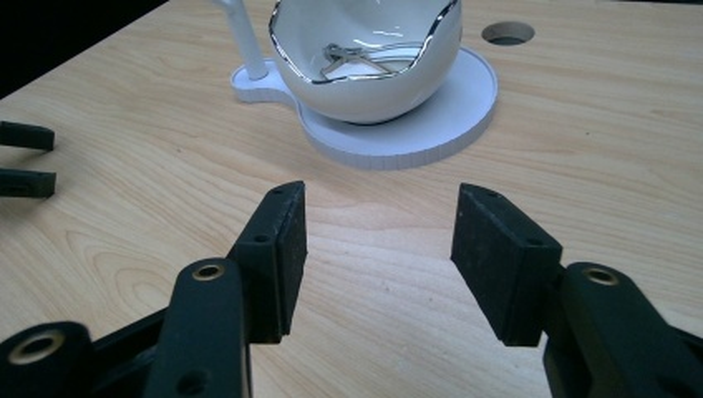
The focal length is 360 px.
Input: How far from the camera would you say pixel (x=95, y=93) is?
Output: 42.7 cm
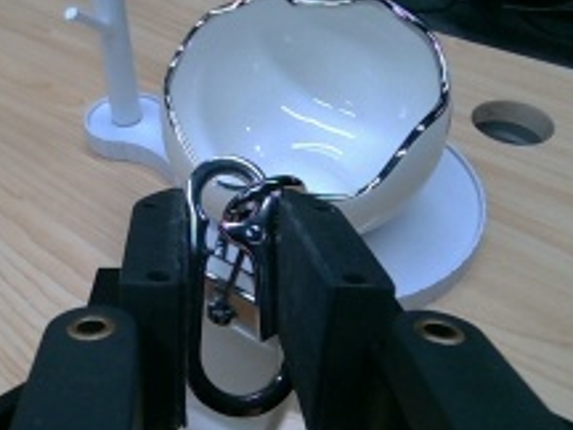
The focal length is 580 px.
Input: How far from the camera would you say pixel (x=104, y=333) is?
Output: 6.8 cm
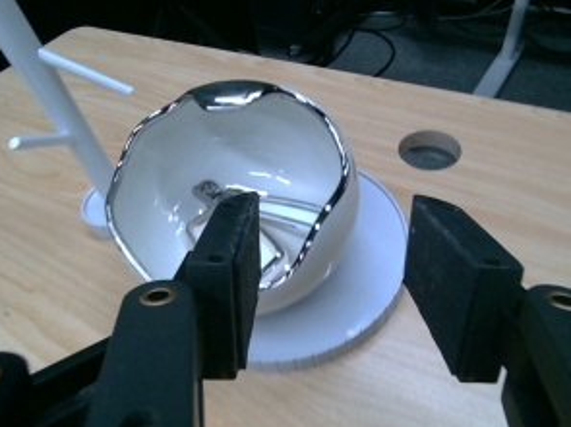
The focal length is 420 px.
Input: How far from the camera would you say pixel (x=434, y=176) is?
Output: 32.1 cm
